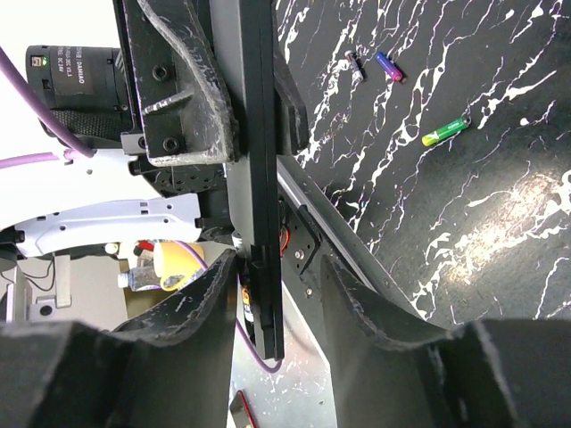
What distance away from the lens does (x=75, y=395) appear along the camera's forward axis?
0.030 m

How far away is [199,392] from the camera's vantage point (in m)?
0.060

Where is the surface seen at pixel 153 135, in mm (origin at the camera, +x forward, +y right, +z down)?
(150, -59, -35)

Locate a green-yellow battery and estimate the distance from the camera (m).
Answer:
[444,132], 0.321 m

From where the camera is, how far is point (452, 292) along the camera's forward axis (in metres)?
0.326

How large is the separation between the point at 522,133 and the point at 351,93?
0.209 metres

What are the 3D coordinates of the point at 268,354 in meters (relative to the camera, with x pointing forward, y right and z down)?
(0.137, -0.008, 0.054)

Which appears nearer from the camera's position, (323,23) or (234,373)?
(234,373)

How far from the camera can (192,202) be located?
0.445 m

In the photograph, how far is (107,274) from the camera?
254.5 centimetres

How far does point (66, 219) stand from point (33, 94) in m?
0.230

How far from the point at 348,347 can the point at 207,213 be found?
404 millimetres

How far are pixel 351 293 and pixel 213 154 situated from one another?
0.055 meters

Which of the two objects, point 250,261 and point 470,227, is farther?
point 470,227

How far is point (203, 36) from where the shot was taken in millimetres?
113

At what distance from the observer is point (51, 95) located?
0.203 meters

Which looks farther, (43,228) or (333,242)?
(333,242)

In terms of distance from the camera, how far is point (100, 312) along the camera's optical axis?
2.364 m
